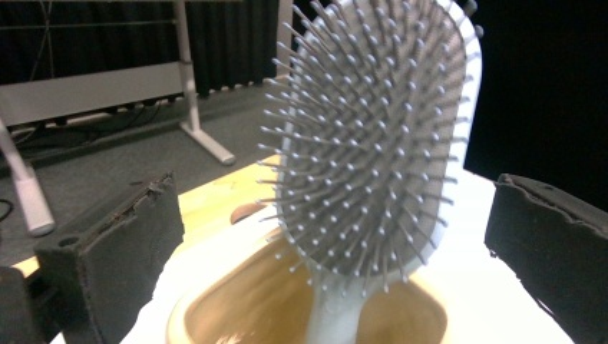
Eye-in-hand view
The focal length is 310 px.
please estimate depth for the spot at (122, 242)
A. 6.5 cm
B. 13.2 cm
A.
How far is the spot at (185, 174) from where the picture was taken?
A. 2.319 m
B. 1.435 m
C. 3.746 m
B.
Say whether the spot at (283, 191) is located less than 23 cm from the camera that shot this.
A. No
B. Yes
B.
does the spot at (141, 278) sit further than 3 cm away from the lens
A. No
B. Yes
B.
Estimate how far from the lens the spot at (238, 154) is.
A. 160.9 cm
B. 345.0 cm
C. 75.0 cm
A.
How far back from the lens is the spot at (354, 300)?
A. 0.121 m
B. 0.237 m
A.
